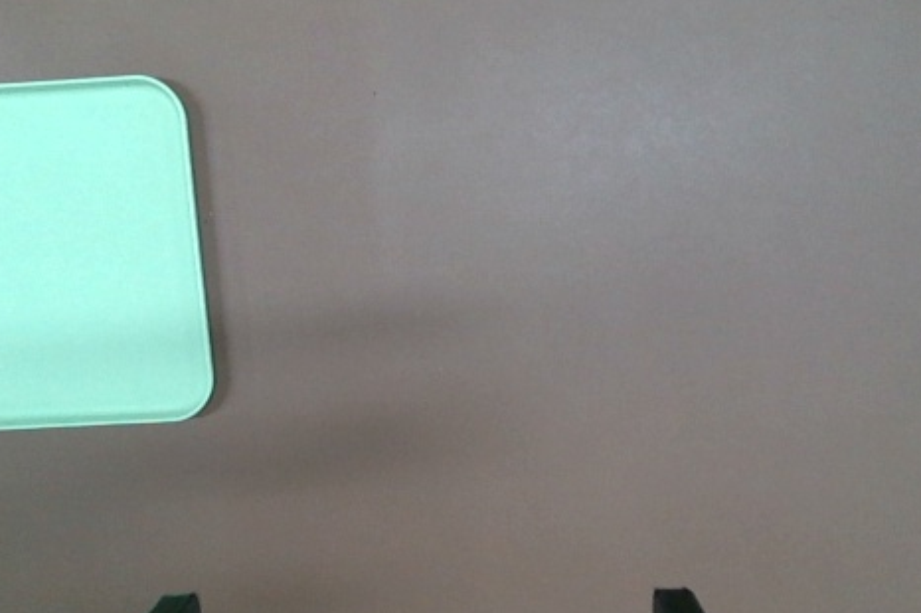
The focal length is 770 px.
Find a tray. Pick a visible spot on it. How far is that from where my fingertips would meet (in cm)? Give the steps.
Where the fingertips would meet: pixel (428, 602), depth ~ 16.4 cm
Tray: pixel (24, 291), depth ~ 59.8 cm
Forward = object depth - fingertip depth = 59.8 - 16.4 = 43.4 cm
Right of the fingertips ~ -34.7 cm
Down from the fingertips ~ -8.5 cm
Straight-line distance = sqrt(forward**2 + right**2 + down**2) = sqrt(43.4**2 + (-34.7)**2 + (-8.5)**2) = 56.2 cm
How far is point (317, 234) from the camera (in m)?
0.59
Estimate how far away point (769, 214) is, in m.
0.58
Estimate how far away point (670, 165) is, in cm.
58.0
